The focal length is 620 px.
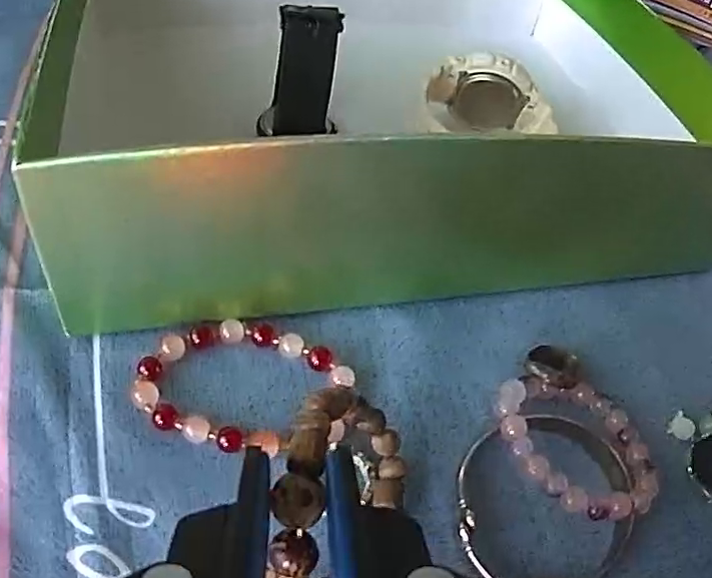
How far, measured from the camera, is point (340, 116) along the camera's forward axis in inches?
10.98

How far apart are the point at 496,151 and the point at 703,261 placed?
15.0 cm

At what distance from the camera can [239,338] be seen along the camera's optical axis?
194 mm

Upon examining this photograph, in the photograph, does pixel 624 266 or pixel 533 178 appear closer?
pixel 533 178

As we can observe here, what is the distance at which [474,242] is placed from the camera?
0.643 feet

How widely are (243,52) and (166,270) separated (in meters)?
0.178

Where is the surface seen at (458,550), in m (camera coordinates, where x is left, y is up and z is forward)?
(-0.031, -0.074, 0.165)

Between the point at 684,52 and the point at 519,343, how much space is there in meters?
0.172

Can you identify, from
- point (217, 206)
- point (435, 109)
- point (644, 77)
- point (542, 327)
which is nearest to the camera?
point (217, 206)

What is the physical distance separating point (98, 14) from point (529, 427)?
28.2 cm

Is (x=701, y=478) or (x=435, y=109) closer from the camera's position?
(x=701, y=478)

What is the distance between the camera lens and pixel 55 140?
6.90 inches

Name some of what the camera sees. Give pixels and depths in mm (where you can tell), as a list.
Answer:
- white watch (485, 98): 268 mm
- red-and-white bead bracelet (234, 389)
- brown wooden-bead bracelet (299, 494)
- black-strapped watch (309, 68): 208 mm
- silver bangle (535, 524)
- green box (395, 233): 183 mm

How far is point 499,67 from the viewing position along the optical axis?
0.256m

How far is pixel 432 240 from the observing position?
0.190m

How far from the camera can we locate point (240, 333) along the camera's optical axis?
194 mm

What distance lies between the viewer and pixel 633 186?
0.632 feet

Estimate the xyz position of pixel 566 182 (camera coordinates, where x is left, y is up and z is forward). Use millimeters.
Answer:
(-66, 33, 183)
